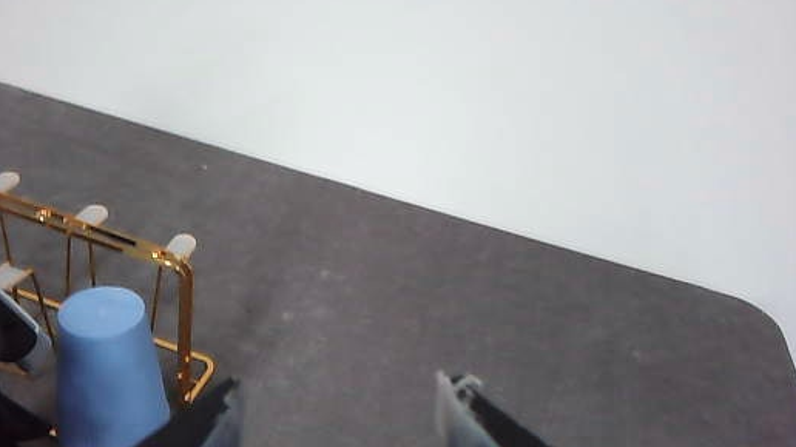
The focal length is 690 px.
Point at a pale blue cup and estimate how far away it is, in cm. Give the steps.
Pixel: (111, 386)
Opposite edges: (57, 373), (161, 373)
Apparent size = 161 − 57 = 104 px
Actual size ≈ 7.4 cm
Depth = focal length × actual size / apparent size = 690 × 7.4 / 104 = 49.1 cm
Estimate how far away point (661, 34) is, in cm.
73.5
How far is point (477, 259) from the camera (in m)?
0.850
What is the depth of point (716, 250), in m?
0.870
